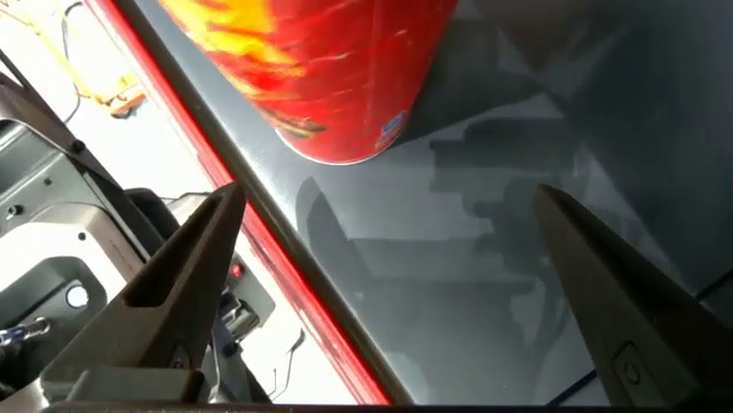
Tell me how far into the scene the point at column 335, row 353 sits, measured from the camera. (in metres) About 0.176 m
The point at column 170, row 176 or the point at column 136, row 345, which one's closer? The point at column 136, row 345
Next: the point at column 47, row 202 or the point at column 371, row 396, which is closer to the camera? The point at column 371, row 396
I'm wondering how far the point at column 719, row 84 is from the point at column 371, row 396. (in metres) About 0.228 m
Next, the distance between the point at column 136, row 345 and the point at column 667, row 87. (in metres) About 0.242 m
